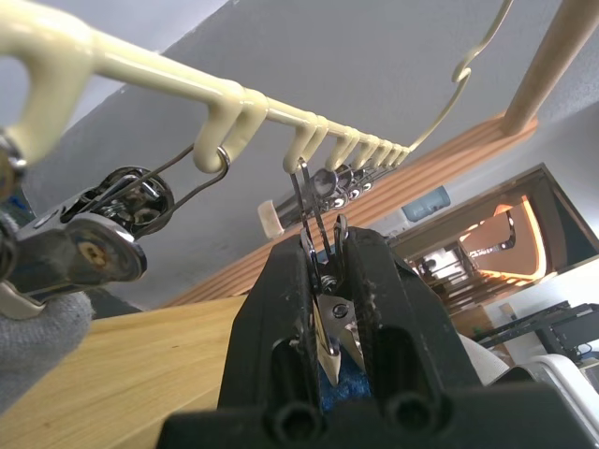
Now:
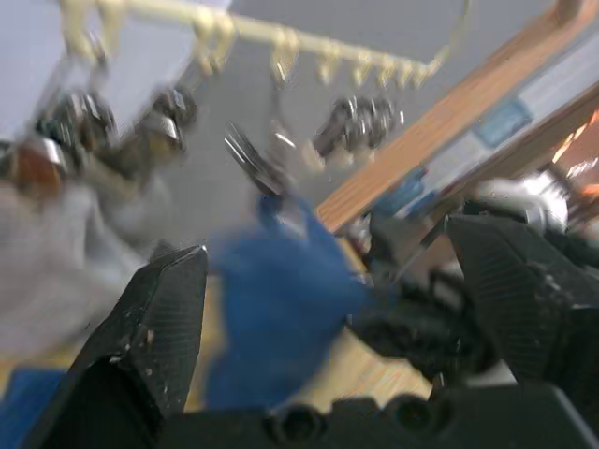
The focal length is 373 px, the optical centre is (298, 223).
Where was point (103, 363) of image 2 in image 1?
on the gripper
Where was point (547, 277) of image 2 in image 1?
on the gripper
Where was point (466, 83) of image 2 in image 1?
[416, 165]
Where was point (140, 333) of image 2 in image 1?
on the gripper
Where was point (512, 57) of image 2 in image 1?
[461, 152]
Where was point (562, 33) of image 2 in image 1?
[506, 142]
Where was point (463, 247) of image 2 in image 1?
on the gripper
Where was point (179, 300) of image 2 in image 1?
on the gripper
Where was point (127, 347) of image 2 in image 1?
on the gripper
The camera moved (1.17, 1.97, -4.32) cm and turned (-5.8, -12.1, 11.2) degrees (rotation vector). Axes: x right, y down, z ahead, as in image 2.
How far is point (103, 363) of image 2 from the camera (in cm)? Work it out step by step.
Same point in image 1: it moves with the camera, so can't triangulate
Depth by eye ≈ 6.2 cm
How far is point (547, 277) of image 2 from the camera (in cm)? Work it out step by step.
Same point in image 1: it moves with the camera, so can't triangulate
Depth by eye ≈ 6.9 cm
